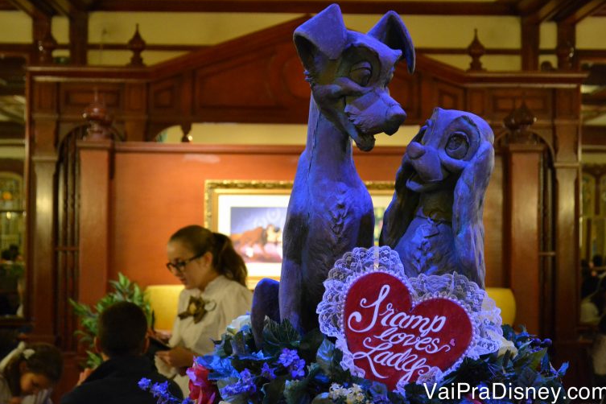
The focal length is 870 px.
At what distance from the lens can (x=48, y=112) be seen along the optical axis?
239 inches

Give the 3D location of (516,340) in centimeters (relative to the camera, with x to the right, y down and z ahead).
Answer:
(35, 23, 145)

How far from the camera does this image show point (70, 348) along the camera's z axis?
5.74 meters

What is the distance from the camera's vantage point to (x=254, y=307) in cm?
151

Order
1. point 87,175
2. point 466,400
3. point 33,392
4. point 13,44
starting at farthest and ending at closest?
1. point 13,44
2. point 87,175
3. point 33,392
4. point 466,400

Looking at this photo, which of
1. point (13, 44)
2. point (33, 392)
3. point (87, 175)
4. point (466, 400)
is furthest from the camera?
point (13, 44)

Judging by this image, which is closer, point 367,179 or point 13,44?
point 367,179

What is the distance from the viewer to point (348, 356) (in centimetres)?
126

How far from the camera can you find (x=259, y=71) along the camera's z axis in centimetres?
604

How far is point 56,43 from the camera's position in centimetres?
615

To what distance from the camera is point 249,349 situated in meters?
1.39

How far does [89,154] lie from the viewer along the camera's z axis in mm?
5395

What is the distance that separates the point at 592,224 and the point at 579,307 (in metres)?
0.93

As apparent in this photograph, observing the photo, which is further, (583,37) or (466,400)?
(583,37)

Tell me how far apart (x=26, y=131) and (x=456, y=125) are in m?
5.21

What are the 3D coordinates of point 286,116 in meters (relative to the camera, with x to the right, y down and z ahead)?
(-0.12, -0.59, 6.03)

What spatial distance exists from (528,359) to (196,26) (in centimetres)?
609

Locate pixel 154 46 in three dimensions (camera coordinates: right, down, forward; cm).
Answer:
(-120, -126, 707)

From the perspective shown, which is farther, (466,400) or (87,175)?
(87,175)

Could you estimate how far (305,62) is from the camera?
1.36 meters

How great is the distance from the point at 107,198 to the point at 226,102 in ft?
3.85

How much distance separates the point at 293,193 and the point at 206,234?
1.81 meters

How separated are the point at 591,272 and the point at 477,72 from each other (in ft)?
6.27
